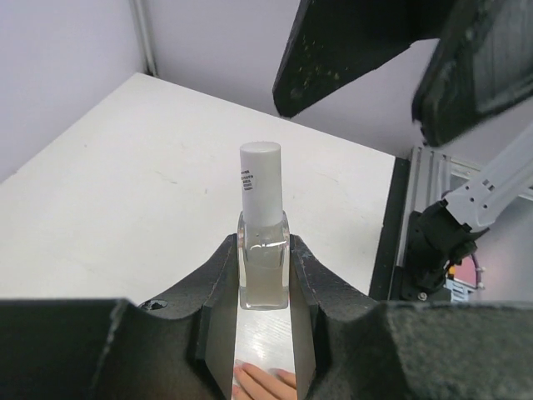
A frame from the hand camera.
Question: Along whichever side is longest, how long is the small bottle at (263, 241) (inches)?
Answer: Around 2.7in long.

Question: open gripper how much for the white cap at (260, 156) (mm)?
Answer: That'd be about 15mm.

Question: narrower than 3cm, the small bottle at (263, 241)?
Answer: Yes.

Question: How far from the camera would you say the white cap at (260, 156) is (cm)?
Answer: It's roughly 11.7cm from the lens.

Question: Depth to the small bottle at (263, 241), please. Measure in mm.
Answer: That's 124mm.

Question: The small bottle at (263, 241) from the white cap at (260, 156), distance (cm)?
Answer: Best guess: 3.2cm.

